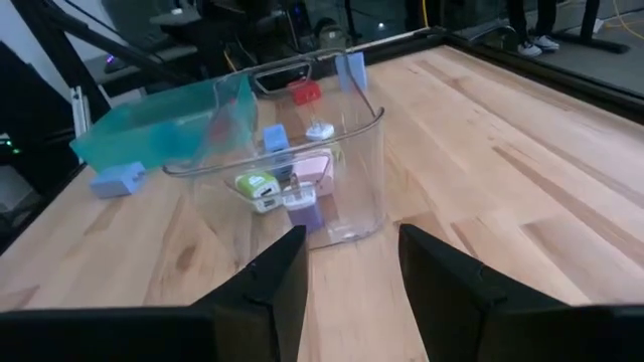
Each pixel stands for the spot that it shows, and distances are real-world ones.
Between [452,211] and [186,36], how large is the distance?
116.5 cm

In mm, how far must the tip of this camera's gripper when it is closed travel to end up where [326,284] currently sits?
162

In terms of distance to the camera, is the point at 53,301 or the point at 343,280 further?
the point at 53,301

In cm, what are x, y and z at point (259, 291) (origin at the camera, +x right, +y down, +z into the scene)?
(-1.3, 2.1, 6.3)

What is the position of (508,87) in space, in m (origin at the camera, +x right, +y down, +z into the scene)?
(0.259, -0.135, 0.464)

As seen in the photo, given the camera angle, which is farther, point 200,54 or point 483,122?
point 200,54

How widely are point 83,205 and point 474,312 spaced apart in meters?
0.540

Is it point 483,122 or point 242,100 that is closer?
point 483,122

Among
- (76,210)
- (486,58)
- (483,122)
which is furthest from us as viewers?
(486,58)

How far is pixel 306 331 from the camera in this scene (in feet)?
0.752

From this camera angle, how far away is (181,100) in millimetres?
629

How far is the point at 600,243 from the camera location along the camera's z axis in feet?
0.761

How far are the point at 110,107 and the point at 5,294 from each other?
17.50 inches

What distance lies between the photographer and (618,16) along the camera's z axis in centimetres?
331.8

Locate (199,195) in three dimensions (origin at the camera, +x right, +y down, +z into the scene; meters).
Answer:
(-0.095, 0.010, 0.243)

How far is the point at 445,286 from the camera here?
74mm

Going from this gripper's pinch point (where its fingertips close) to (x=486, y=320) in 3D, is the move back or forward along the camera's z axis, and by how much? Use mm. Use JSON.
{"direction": "back", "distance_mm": 50}

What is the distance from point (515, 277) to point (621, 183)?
14.0cm

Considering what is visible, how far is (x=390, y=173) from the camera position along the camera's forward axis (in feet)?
1.179

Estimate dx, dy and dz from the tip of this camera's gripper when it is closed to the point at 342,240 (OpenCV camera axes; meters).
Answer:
(0.003, 0.034, 0.181)

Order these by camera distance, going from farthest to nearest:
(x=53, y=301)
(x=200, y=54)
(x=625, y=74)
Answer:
(x=625, y=74)
(x=200, y=54)
(x=53, y=301)

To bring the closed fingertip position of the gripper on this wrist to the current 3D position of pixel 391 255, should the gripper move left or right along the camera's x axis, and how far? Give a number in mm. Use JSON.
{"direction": "right", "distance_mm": 42}

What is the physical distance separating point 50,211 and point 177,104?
278mm

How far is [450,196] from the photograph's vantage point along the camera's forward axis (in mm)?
307

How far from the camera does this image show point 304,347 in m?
0.220

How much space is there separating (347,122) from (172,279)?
0.309 m

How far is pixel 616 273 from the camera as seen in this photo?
0.213 meters
